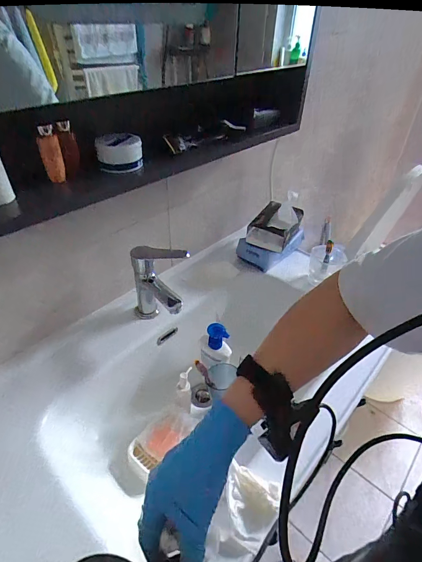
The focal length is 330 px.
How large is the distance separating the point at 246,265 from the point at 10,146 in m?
0.565

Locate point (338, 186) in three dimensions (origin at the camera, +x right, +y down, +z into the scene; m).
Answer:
(0.562, -0.415, 1.479)

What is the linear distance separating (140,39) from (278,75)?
1.521 metres

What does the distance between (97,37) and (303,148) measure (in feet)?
3.981

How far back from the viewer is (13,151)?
41.8 centimetres

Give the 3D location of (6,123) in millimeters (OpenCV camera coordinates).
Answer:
(-243, -188, 398)

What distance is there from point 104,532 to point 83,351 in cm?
31.0

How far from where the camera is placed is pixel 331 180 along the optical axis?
4.602 feet

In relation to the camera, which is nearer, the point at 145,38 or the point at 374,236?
the point at 374,236

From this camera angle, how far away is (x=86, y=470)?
0.591m

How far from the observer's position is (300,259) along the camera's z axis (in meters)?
0.898

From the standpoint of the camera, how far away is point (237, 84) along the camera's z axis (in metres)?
0.608

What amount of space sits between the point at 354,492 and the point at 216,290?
93.6cm

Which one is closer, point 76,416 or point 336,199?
point 76,416

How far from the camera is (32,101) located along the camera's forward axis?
67.3 cm

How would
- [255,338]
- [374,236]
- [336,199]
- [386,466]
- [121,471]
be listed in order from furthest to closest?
1. [336,199]
2. [386,466]
3. [374,236]
4. [255,338]
5. [121,471]

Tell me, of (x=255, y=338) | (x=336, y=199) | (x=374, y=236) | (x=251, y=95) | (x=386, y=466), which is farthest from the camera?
(x=336, y=199)

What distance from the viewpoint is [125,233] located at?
0.688 metres

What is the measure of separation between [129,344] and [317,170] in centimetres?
97.7

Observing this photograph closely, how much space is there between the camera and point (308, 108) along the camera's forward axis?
903 mm

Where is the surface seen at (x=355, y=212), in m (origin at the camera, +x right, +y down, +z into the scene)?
(0.741, -0.353, 1.717)

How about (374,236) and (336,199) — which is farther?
(336,199)

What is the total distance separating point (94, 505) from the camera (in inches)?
21.94
